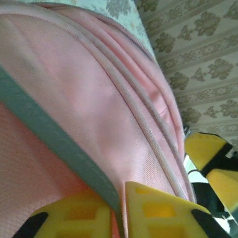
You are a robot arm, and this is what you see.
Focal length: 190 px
Hey, which is nearer the camera, pixel <222, 153> or the grey trim strip at pixel <30, 124>?
Answer: The grey trim strip at pixel <30, 124> is nearer.
Q: distance between pixel <236, 16> and pixel <222, 153>?
Answer: My estimate is 43.7 centimeters.
Guess how far pixel <131, 203> is from the lens.
Answer: Somewhere near 6.2 centimeters.
Out of pixel <236, 16> and pixel <222, 135>, which one is the farther away?
Answer: Pixel <222, 135>.
Is pixel <136, 32> out past 30 centimeters from the camera?
Answer: Yes.
Let me know the depth of pixel <41, 213>.
Answer: Somewhere near 6.4 centimeters.
For this image, determine the depth of pixel <144, 45>.
Answer: 59.1 centimeters from the camera.
